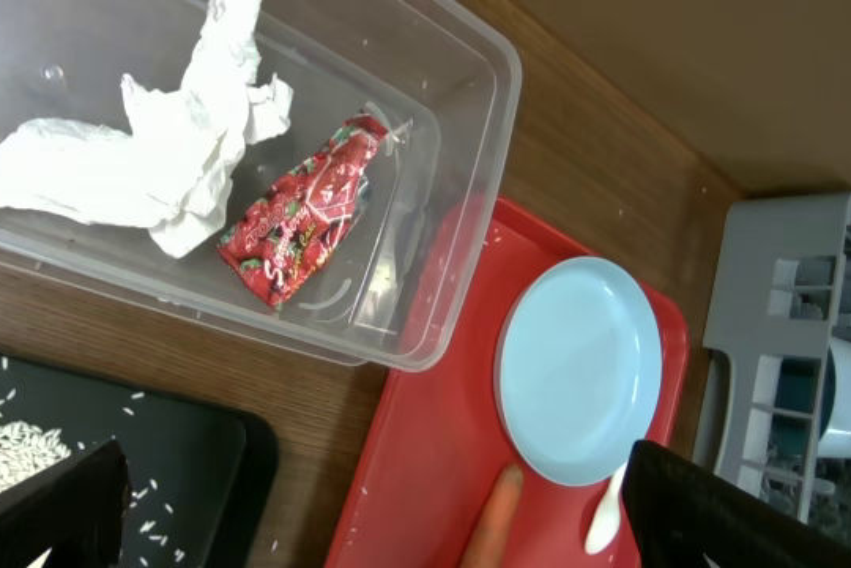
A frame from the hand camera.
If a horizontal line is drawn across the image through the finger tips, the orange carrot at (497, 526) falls below it.
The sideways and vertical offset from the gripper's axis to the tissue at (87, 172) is 14 centimeters to the left and 1 centimeter up.
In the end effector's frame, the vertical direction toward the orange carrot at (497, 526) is down.
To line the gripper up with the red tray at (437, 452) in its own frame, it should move 4 centimeters to the right and 20 centimeters down.
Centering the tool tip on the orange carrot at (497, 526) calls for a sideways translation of 9 centimeters to the right.
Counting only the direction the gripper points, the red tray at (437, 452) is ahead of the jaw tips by 21 centimeters.
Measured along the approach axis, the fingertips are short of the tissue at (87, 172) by 18 centimeters.
